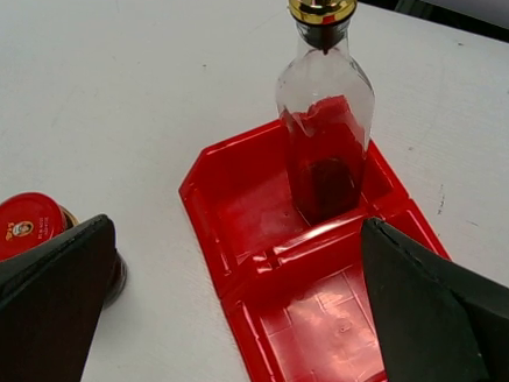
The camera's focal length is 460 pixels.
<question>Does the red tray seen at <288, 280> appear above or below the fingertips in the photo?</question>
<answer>below</answer>
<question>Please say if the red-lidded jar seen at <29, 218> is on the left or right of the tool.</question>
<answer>left</answer>
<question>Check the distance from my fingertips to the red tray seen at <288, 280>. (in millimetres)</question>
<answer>249</answer>
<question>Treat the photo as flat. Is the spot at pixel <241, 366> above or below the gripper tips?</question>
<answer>below</answer>
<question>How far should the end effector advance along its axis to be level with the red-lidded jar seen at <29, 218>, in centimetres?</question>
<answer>10.8</answer>
